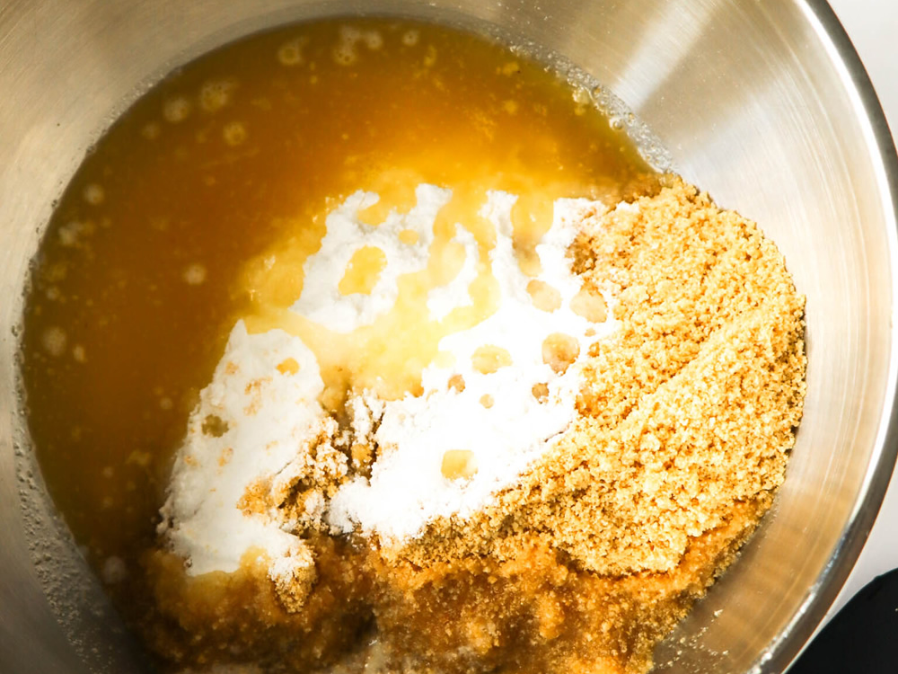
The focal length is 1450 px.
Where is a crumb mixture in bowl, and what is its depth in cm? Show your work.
Location: (399, 384)
Endpoints: (30, 287), (780, 481)
Apparent size = sqrt((780 - 30)^2 + (481 - 287)^2) = 775 px
Actual size ≈ 17.0 cm
Distance = focal length * actual size / apparent size = 1450 * 17.0 / 775 = 31.8 cm
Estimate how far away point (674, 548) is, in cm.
29.4
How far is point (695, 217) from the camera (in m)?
0.305
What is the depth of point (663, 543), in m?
0.295
